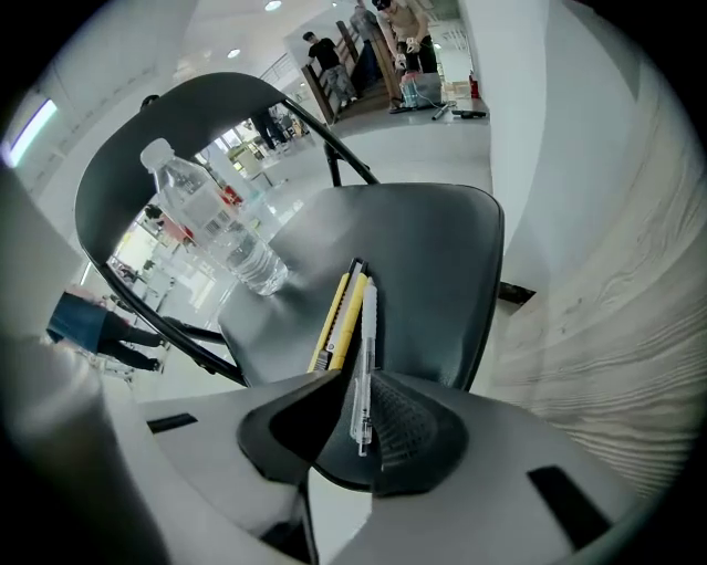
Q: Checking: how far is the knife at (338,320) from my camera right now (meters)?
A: 0.151 meters.
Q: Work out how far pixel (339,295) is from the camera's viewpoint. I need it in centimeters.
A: It's roughly 16.2 centimeters from the lens.
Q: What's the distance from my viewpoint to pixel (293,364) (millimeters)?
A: It's 156 millimeters away.
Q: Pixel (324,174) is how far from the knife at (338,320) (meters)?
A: Around 2.010 meters.
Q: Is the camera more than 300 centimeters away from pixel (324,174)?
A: no
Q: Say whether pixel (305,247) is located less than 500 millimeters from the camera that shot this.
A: yes
